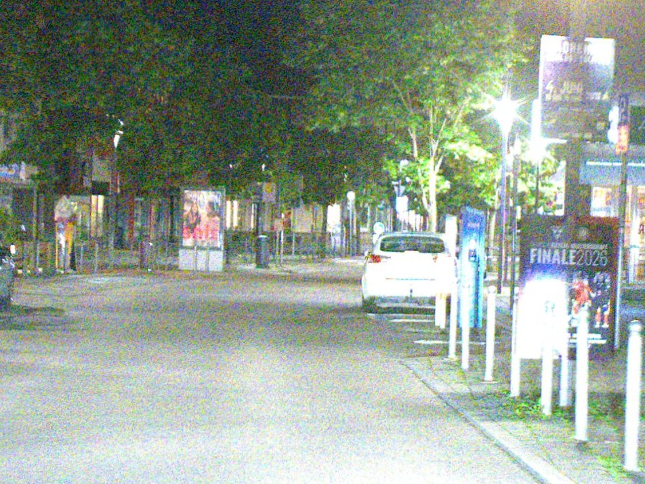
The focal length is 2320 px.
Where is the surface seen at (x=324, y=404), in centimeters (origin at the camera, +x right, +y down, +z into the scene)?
(2, 141, 2030)

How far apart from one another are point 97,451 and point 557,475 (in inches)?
121

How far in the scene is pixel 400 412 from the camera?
19585 mm

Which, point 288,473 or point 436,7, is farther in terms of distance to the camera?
point 436,7

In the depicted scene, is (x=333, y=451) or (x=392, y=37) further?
(x=392, y=37)

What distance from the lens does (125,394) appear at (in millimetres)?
20725

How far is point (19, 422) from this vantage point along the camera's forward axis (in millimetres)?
17518

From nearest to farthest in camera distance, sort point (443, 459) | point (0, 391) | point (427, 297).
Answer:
point (443, 459), point (0, 391), point (427, 297)

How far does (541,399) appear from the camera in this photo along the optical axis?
20.6 meters

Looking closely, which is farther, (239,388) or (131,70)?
(131,70)

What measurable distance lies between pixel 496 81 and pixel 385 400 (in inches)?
1473

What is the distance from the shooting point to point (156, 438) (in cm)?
1633

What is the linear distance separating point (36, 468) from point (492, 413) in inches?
232

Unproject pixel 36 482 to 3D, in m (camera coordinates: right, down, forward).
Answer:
(-1.64, 1.38, 13.29)

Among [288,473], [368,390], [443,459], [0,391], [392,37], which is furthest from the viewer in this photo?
[392,37]

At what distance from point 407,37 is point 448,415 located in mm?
38026

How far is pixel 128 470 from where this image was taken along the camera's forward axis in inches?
564

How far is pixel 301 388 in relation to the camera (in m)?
22.1

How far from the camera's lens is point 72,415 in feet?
59.7

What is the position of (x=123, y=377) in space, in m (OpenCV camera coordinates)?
(-1.97, 1.32, 22.90)

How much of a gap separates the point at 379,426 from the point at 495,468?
2969 millimetres

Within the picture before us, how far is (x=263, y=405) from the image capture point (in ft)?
64.3

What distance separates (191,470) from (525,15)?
47.1m
